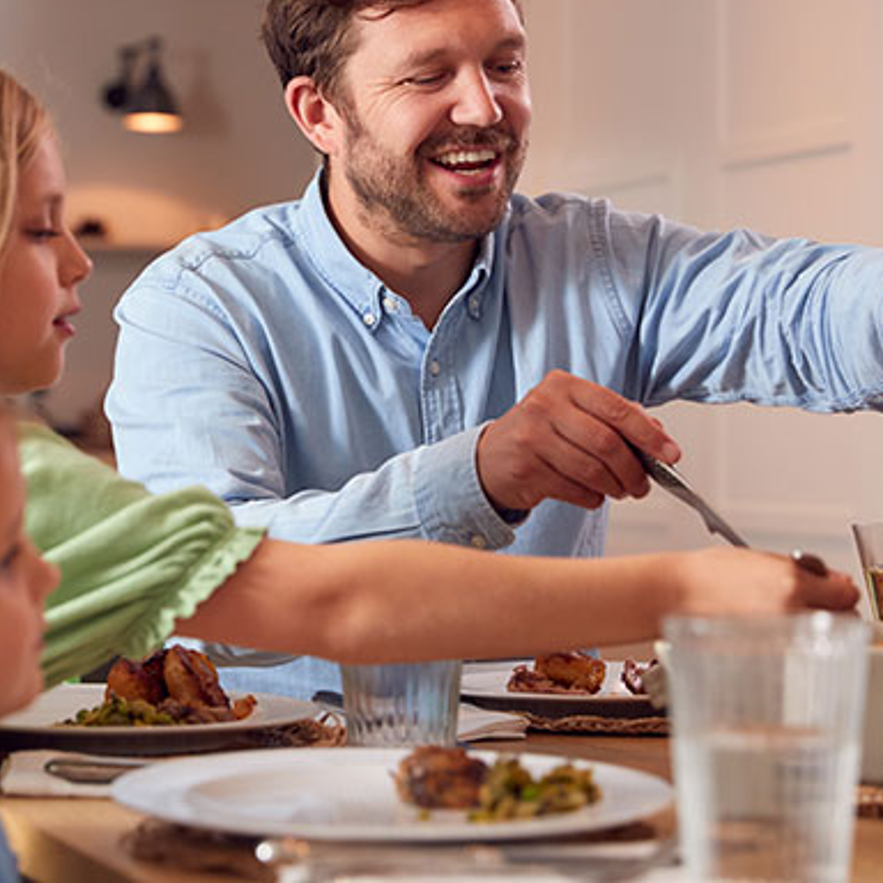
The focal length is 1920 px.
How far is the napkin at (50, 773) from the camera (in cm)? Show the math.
Edges: (0, 768), (126, 771)
Actual size ≈ 7.0 cm
Size in pixels = √((126 - 0)² + (771 - 768)²) = 126 px
Depth = focal length × actual size / size in pixels = 1920 × 7.0 / 126 = 106.7 cm
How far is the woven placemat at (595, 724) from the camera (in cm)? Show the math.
Edges: (526, 725), (668, 726)
Actual size ≈ 9.5 cm
Size in pixels = √((668 - 526)² + (726 - 725)²) = 142 px
Depth = focal length × actual size / size in pixels = 1920 × 9.5 / 142 = 128.5 cm
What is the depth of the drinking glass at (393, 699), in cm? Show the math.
Edges: (342, 704), (459, 704)
Actual size ≈ 7.0 cm
Size in pixels = 459 - 342 = 117 px
Depth = focal length × actual size / size in pixels = 1920 × 7.0 / 117 = 114.9 cm
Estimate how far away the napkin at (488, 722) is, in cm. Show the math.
Edges: (458, 721), (527, 726)
Actual size ≈ 4.6 cm
Size in pixels = √((527 - 458)² + (726 - 721)²) = 69 px
Depth = focal length × actual size / size in pixels = 1920 × 4.6 / 69 = 128.0 cm
